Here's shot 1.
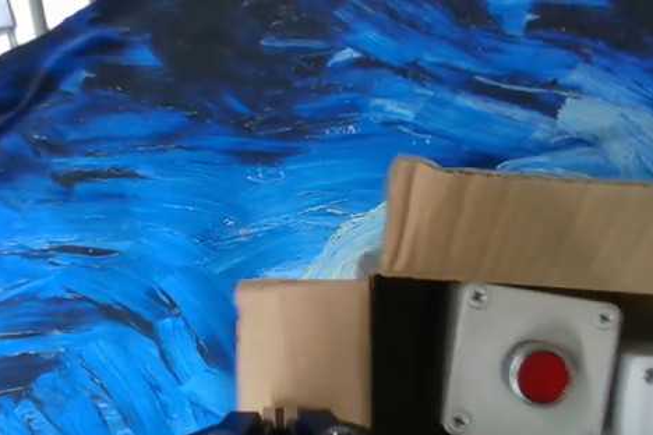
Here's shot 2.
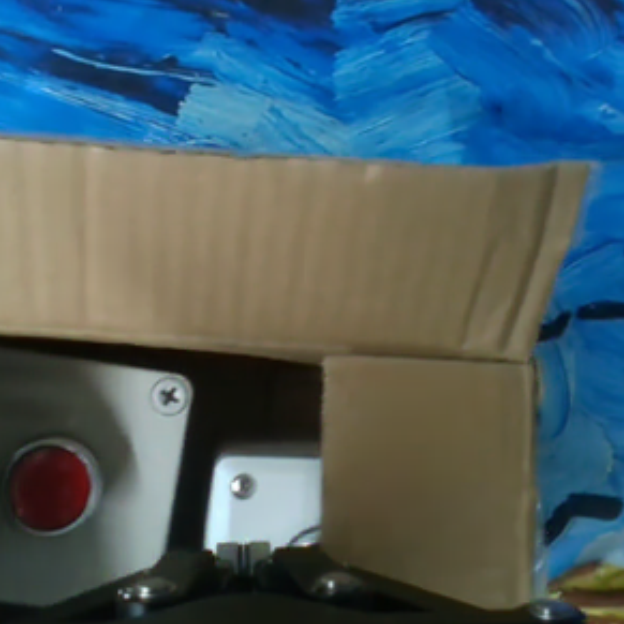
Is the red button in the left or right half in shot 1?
right
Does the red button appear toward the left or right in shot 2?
left
